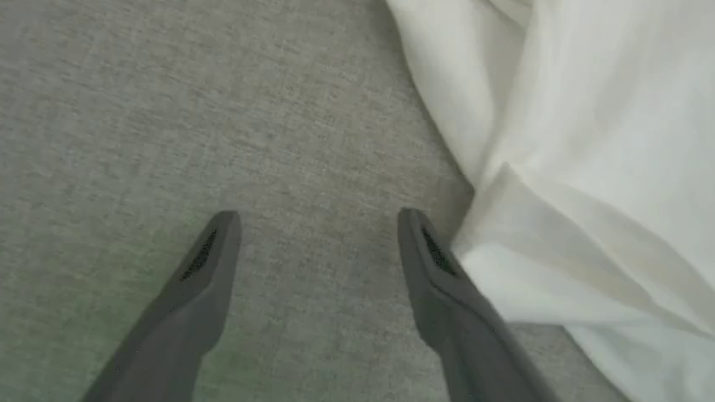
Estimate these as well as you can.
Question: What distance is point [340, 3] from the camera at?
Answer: That's 150 mm.

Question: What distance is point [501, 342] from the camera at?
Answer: That's 78 mm.

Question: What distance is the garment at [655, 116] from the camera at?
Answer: That's 157 mm.

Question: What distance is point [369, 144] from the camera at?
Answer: That's 148 mm.

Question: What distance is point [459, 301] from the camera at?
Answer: That's 86 mm.

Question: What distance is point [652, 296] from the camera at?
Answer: That's 143 mm.

